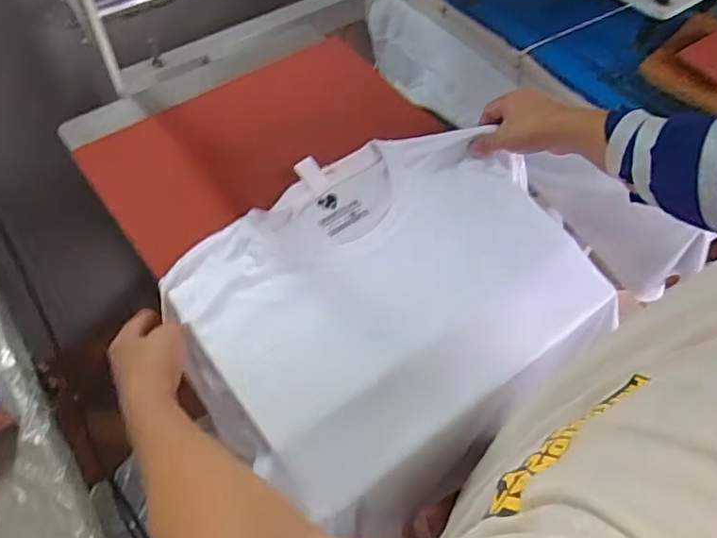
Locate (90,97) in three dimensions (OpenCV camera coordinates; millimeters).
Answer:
(-508, -324, 1114)

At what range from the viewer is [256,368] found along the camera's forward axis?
22.22 inches

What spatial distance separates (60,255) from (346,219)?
0.930 m

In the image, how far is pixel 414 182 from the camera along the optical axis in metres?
0.720

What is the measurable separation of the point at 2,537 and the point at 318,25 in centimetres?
100.4

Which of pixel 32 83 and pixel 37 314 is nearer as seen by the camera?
pixel 32 83

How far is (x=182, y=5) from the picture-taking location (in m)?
0.900

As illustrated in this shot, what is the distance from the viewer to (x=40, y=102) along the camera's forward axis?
1.082m

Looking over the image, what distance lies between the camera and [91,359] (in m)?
1.516

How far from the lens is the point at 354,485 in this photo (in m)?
0.525

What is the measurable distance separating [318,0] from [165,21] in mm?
323

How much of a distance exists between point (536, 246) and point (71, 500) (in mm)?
576

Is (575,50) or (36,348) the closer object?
(575,50)

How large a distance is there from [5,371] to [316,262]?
1.314ft

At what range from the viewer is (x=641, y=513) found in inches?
7.56

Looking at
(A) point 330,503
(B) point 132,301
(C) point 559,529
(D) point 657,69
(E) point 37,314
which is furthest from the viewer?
(B) point 132,301

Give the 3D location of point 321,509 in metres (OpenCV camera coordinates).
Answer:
(-0.032, 0.206, 0.512)

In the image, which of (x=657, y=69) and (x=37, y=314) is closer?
(x=657, y=69)

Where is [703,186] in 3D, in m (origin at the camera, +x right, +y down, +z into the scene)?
(0.285, -0.068, 0.498)

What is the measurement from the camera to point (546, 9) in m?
0.822

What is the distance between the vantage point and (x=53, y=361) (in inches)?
57.31

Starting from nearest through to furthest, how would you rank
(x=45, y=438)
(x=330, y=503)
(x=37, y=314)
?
(x=330, y=503) → (x=45, y=438) → (x=37, y=314)

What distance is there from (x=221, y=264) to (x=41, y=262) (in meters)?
0.880
